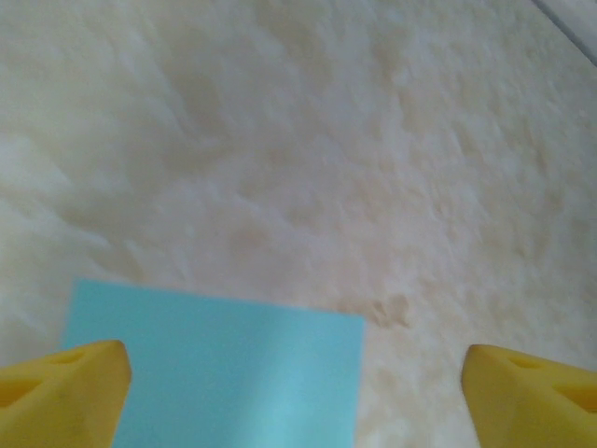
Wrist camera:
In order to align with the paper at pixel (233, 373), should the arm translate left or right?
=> left
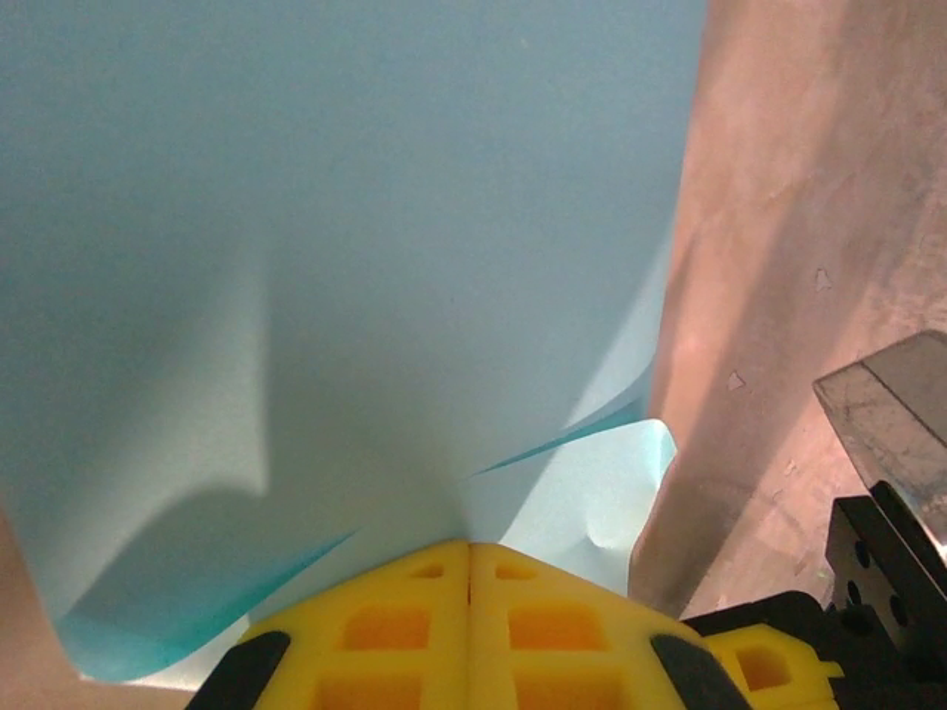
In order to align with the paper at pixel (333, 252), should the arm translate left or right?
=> left
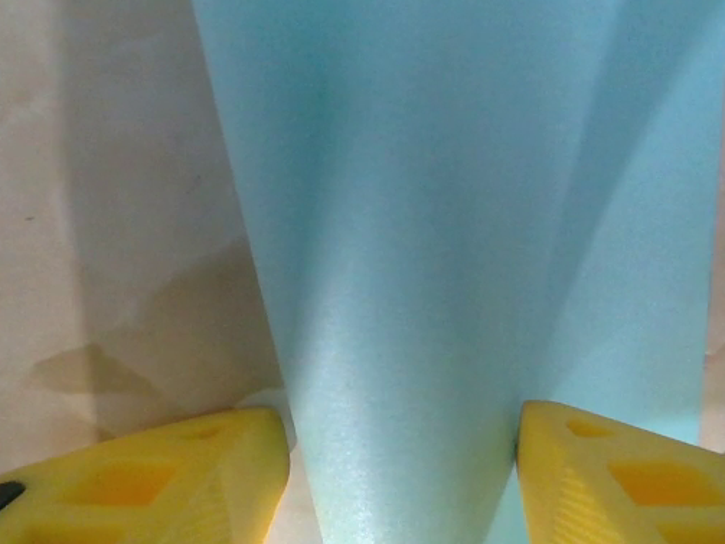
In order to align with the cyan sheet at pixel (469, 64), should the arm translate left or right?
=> right
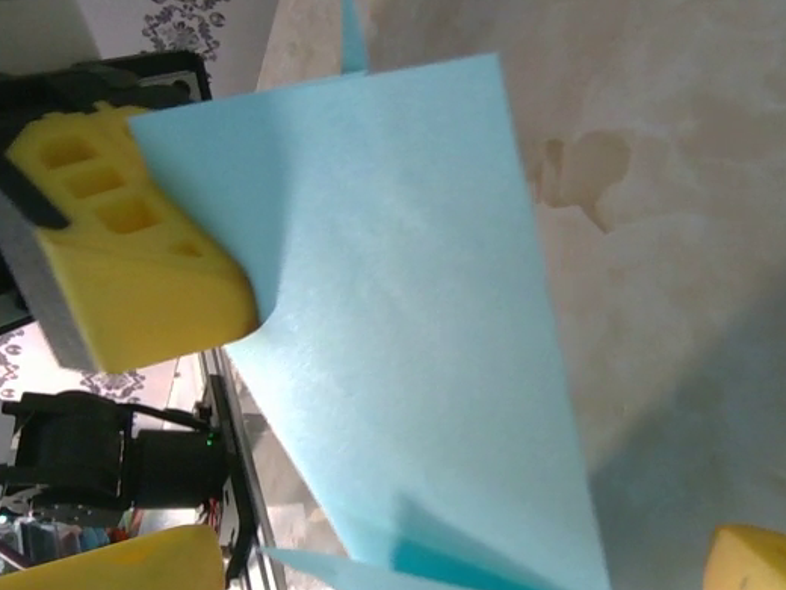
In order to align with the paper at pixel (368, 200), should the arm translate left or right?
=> left
